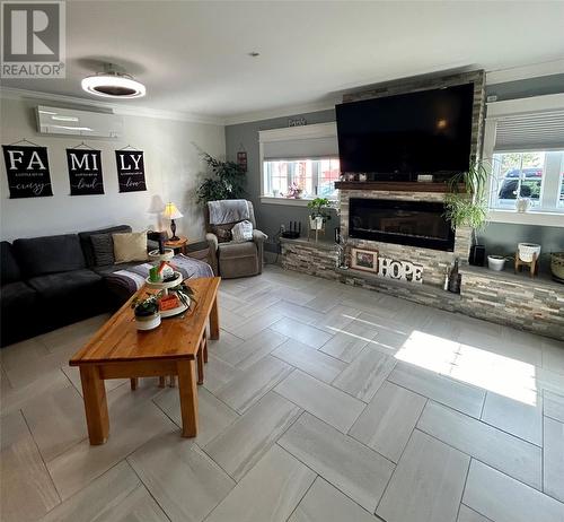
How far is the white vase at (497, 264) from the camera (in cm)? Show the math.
Opposite edges: (487, 260), (506, 260)
Physical size: about 19.2 cm
Size in the image = 506 - 487 = 19 px
Focal length: about 320 px
Distance = focal length * physical size / size in the image = 320 * 19.2 / 19 = 323.4 cm
